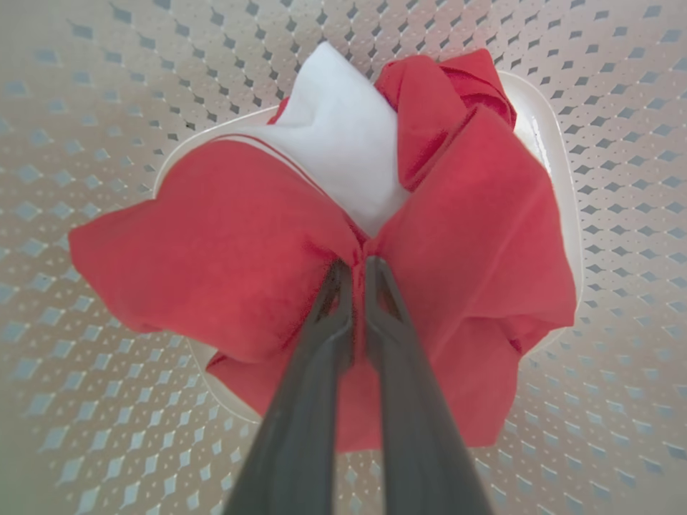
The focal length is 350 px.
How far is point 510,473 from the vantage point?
0.563ft

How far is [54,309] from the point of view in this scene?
0.131 meters

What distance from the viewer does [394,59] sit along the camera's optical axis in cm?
17.7

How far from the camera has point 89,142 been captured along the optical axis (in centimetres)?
13.6

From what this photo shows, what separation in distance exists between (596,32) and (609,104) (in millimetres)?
49

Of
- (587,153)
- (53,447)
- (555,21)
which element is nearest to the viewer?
(53,447)

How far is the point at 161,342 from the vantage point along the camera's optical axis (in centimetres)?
18.5

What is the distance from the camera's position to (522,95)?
0.211 meters

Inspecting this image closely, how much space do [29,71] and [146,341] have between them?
12.0cm

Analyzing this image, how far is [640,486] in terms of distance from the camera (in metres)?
0.144

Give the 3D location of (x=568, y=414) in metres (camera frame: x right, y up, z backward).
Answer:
(0.128, -0.090, -0.193)

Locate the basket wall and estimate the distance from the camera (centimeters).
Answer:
(661, 214), 18.0 centimeters

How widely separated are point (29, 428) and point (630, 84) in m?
0.295

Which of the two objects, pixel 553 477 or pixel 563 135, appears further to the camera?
pixel 563 135

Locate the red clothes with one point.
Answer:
(225, 243)

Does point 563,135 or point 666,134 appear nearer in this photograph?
point 666,134

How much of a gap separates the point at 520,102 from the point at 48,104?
0.237 metres

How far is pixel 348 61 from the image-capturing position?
0.571ft

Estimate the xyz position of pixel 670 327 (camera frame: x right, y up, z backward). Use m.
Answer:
(0.182, -0.039, -0.181)
